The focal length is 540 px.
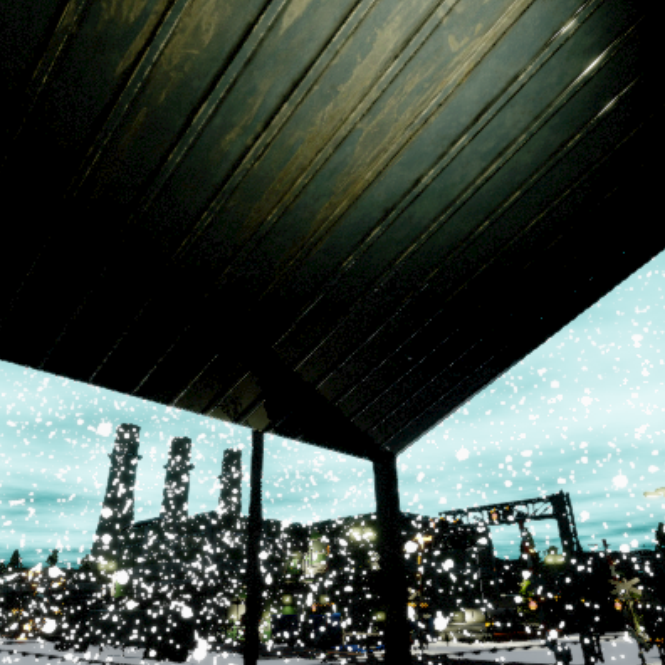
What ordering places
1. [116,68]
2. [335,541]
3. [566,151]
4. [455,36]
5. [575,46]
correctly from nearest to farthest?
1. [116,68]
2. [455,36]
3. [575,46]
4. [566,151]
5. [335,541]

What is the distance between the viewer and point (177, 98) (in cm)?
374

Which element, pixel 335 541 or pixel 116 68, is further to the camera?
pixel 335 541

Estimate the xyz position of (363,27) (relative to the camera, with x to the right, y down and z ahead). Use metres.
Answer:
(0.20, -2.06, 3.85)

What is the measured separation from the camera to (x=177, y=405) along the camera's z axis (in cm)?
590

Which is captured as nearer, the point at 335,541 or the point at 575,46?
the point at 575,46

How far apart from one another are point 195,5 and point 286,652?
4857 cm

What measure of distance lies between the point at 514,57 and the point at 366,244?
1.85m

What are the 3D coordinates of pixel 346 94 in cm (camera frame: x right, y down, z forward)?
(9, -174, 413)

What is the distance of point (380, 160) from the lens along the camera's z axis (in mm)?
4603

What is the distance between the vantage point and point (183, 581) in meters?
62.8

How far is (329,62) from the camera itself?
12.9 feet

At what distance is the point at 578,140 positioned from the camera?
5140 mm

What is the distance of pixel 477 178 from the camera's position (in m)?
5.07

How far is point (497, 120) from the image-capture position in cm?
471

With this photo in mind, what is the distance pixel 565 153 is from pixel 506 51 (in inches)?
51.2

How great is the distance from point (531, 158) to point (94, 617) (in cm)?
5699

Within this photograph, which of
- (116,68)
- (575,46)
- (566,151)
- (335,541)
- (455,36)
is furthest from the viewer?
(335,541)

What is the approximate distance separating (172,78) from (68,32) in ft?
2.13

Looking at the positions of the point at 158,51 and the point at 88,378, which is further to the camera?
the point at 88,378

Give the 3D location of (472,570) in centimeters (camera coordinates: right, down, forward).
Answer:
(1979, 3425, 7578)

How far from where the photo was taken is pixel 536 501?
99.3 ft

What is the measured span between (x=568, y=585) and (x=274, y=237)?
28666mm
